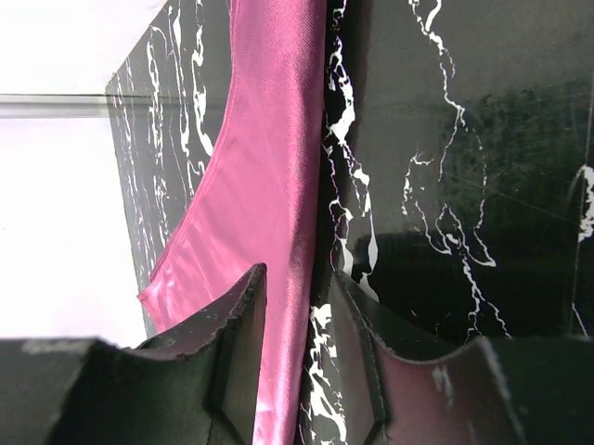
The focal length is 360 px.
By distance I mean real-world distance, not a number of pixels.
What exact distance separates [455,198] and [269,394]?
0.569 ft

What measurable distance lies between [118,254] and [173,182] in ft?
1.205

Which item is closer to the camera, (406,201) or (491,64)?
(491,64)

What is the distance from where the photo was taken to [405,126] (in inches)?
4.37

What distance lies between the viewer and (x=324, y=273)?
0.160 m

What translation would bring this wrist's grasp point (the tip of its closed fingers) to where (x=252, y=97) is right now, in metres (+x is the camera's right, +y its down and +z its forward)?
(-0.020, -0.077, 0.014)

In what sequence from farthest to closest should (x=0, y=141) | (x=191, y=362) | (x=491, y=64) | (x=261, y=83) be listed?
1. (x=0, y=141)
2. (x=261, y=83)
3. (x=491, y=64)
4. (x=191, y=362)

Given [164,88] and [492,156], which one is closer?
[492,156]

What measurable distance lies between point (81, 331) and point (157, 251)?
12.02 inches

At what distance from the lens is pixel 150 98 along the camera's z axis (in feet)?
1.118

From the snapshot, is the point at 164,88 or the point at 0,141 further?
the point at 0,141

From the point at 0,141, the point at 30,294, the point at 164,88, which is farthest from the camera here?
the point at 30,294

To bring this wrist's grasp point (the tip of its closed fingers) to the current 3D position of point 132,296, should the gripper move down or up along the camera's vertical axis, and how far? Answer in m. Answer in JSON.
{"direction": "down", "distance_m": 0.103}

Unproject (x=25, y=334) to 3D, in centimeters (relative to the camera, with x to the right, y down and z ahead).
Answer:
(-43.1, 16.9, 56.3)

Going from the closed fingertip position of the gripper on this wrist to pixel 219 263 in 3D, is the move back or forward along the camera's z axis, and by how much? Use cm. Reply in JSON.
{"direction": "forward", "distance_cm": 10.7}

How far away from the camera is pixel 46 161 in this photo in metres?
0.549

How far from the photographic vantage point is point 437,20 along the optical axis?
9.7 cm

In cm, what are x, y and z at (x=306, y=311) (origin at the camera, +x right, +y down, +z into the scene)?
(0.3, 3.9, 16.7)

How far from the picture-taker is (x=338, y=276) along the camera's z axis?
127 mm

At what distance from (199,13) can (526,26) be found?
19.9 centimetres

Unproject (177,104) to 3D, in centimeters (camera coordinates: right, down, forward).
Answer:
(-9.5, -9.4, 27.9)

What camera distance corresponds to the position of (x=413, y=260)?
0.118m

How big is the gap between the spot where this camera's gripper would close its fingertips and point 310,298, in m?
0.028

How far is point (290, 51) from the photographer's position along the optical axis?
0.409 feet

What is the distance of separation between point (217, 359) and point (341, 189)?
8.8 cm

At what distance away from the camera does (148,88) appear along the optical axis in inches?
13.40

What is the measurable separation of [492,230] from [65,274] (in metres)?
0.656
